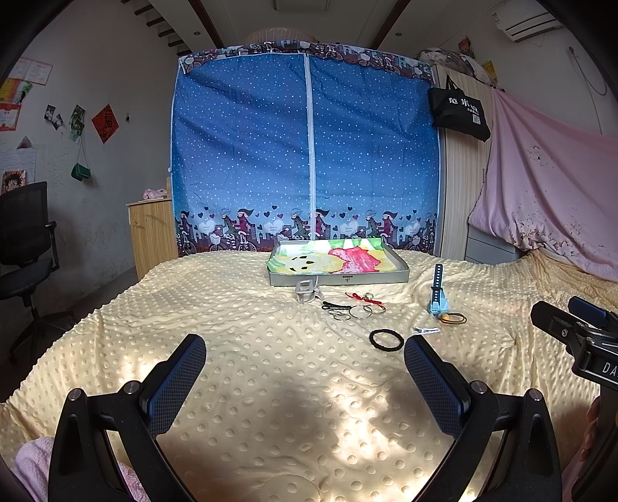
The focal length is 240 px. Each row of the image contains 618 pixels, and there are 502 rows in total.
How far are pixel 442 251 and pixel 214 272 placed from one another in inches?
53.99

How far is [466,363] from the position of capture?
29.3 centimetres

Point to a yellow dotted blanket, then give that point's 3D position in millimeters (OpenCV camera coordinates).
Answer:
(240, 348), at (-96, 116, 328)

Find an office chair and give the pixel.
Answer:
(22, 247)

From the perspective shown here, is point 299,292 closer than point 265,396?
No

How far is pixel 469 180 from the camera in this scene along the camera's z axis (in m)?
1.208

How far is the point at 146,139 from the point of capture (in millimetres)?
2053

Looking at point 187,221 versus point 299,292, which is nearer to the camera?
point 299,292

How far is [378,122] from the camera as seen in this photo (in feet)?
3.426

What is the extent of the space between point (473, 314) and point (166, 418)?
0.537 m

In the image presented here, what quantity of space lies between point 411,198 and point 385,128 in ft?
1.349

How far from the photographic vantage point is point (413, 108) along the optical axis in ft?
3.396

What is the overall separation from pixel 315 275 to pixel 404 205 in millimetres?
885

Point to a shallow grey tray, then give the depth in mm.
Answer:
(340,278), 552 mm

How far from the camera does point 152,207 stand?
1327 millimetres

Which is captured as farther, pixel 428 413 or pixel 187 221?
pixel 187 221

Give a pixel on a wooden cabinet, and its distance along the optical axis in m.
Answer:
[150, 231], 1.363 m

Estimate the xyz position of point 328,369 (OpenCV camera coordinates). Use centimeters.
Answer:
(3.1, 13.7, 30.4)

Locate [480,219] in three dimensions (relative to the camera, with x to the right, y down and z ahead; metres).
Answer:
(1.084, -0.310, 1.154)

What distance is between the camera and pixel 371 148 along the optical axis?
1.090 metres

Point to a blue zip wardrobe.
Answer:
(304, 154)

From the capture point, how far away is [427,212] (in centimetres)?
120.8
